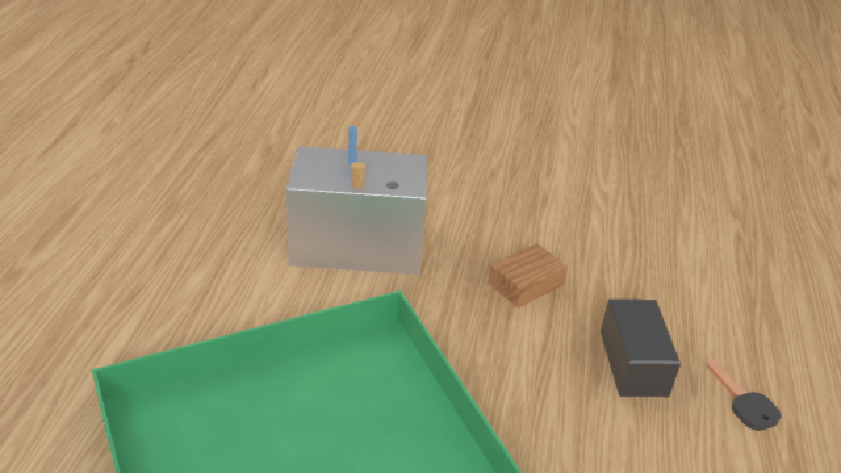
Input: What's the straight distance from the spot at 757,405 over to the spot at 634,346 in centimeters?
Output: roughly 7.5 centimetres
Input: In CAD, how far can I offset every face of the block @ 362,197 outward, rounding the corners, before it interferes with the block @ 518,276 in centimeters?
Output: roughly 4.3 centimetres
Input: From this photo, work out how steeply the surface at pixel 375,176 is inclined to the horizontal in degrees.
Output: roughly 0 degrees
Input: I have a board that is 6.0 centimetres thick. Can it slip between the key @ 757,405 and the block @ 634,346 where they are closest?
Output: no
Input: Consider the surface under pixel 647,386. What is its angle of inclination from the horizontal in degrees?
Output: roughly 90 degrees
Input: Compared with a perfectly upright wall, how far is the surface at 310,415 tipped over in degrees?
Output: roughly 90 degrees
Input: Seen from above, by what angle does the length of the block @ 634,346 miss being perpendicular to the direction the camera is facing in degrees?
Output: roughly 87 degrees
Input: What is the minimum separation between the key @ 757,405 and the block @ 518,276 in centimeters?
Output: roughly 9.7 centimetres
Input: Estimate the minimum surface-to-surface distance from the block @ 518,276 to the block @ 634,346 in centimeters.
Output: roughly 4.3 centimetres
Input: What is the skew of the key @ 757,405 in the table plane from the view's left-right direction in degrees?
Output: roughly 67 degrees
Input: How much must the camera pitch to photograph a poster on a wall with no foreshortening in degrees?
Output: roughly 37 degrees
